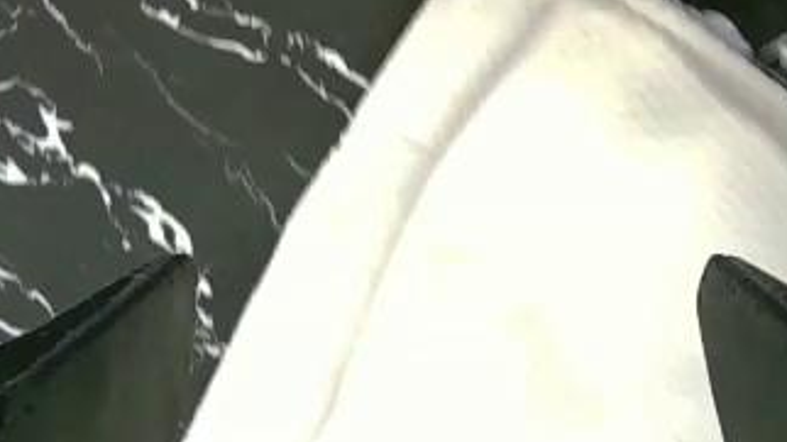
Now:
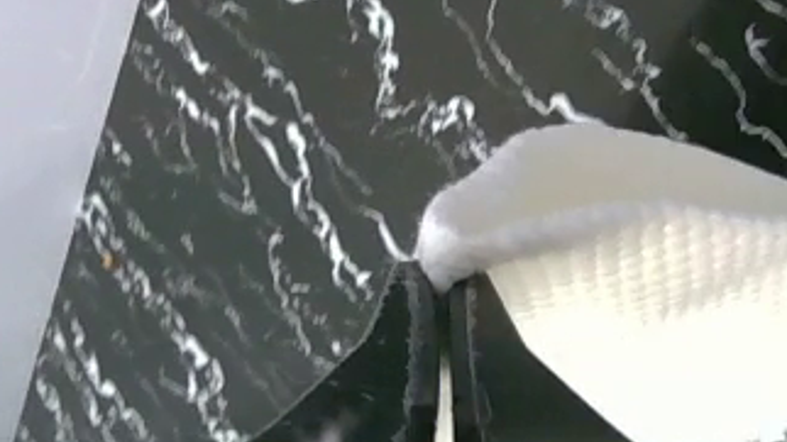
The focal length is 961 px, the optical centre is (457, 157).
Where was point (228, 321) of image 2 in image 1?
out of view
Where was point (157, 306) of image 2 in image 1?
out of view
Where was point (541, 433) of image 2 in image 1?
on the gripper
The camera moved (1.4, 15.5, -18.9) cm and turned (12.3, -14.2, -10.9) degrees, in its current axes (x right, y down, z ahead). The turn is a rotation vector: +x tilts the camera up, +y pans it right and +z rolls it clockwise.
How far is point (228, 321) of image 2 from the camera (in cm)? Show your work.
Match in image 1: out of view, so can't triangulate
Estimated depth ≈ 66.8 cm
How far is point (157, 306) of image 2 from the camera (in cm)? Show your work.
Match in image 1: out of view, so can't triangulate
Estimated depth ≈ 73.2 cm
